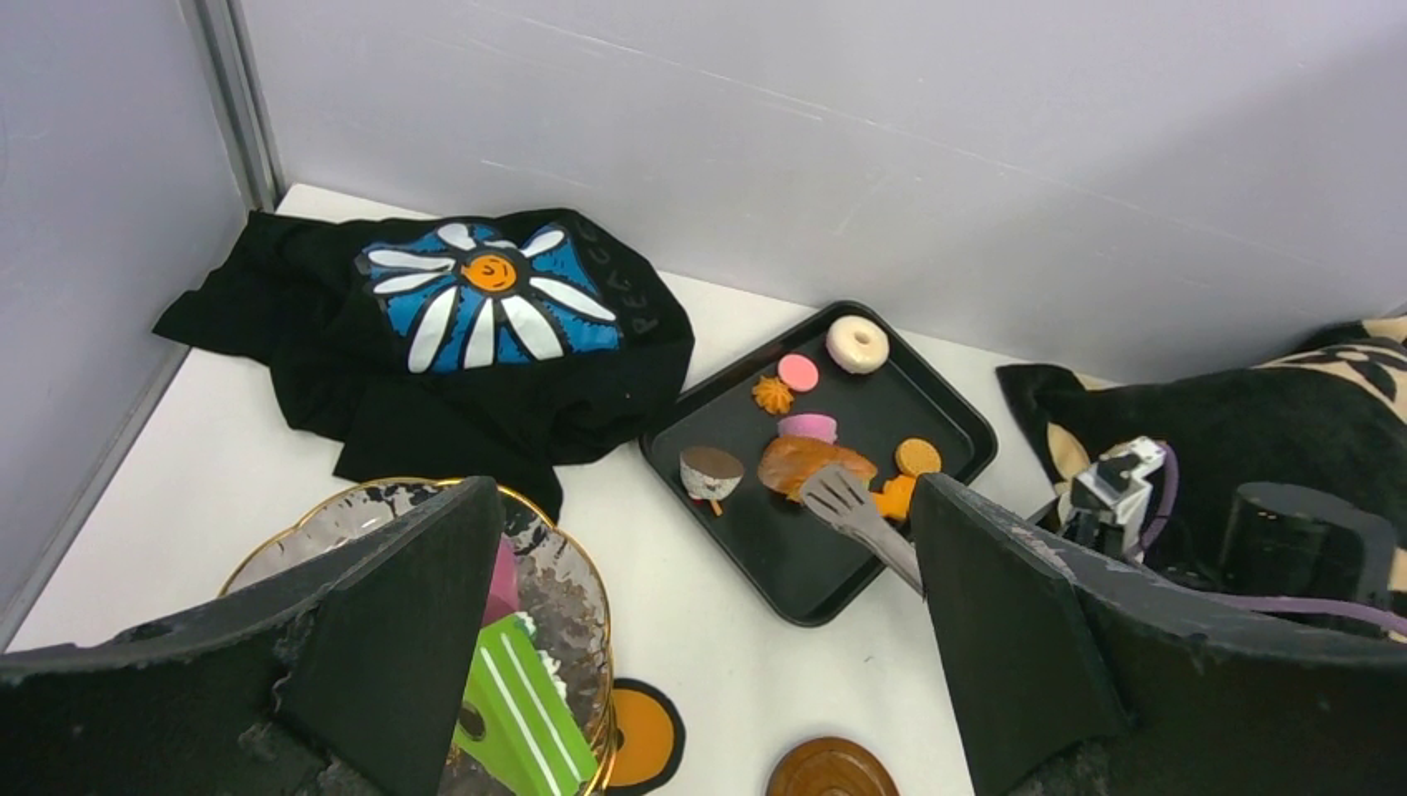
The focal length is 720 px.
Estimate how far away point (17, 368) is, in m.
0.457
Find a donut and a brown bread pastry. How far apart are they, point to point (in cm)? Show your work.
Donut: pixel (858, 342), depth ≈ 76.4 cm
Brown bread pastry: pixel (797, 460), depth ≈ 62.1 cm
Gap across the image ≈ 14.0 cm
Depth gap = 76.4 - 62.1 = 14.3 cm
Total distance = √(gap across the image² + depth gap²) = √(14.0² + 14.3²) = 20.0 cm
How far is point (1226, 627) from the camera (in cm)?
7.1
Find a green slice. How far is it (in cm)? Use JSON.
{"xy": [525, 705], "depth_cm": 27.1}
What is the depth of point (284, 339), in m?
0.584
